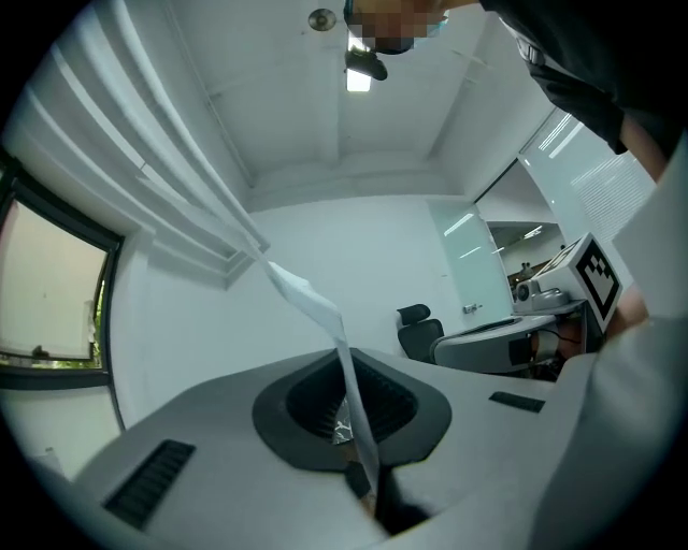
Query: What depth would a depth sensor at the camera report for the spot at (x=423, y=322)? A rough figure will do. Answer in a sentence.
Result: In this image, the depth of the spot at (x=423, y=322) is roughly 141 centimeters.
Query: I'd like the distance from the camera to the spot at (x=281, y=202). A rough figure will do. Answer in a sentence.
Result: Measured from the camera, the spot at (x=281, y=202) is 200 centimeters away.
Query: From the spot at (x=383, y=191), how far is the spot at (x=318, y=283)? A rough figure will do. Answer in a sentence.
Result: distance from the spot at (x=383, y=191) to the spot at (x=318, y=283) is roughly 157 centimeters
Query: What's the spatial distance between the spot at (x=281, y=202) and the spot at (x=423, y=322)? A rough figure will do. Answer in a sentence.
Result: The vector from the spot at (x=281, y=202) to the spot at (x=423, y=322) has a length of 222 centimeters.
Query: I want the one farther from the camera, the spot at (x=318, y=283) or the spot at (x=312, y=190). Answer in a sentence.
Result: Between the spot at (x=318, y=283) and the spot at (x=312, y=190), the more distant from the lens is the spot at (x=312, y=190).
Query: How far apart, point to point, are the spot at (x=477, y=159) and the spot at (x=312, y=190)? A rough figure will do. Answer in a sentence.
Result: The spot at (x=477, y=159) and the spot at (x=312, y=190) sit about 237 centimeters from each other.
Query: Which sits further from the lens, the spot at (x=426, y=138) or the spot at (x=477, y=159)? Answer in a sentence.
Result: In this photo, of the spot at (x=477, y=159) and the spot at (x=426, y=138), the more distant one is the spot at (x=426, y=138).
